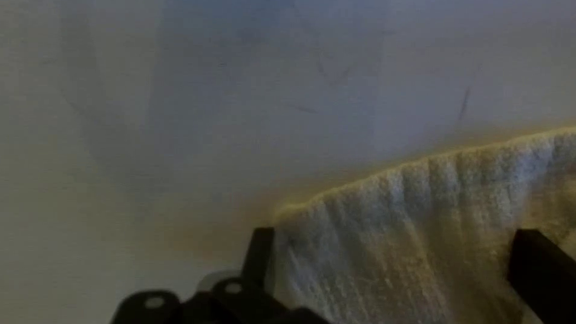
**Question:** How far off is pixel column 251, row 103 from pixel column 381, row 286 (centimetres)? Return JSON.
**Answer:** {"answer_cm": 8.3}

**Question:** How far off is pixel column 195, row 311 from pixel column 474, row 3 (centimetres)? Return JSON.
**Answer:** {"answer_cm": 13.0}

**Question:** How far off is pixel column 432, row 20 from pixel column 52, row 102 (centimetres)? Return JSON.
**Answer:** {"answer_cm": 13.4}

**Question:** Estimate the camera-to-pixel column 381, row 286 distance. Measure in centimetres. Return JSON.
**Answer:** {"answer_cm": 16.4}

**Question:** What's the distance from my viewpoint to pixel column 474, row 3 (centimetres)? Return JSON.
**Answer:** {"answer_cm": 14.8}

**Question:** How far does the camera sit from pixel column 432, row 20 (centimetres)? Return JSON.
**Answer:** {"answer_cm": 14.9}

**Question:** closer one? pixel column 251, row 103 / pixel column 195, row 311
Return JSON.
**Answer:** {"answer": "pixel column 195, row 311"}

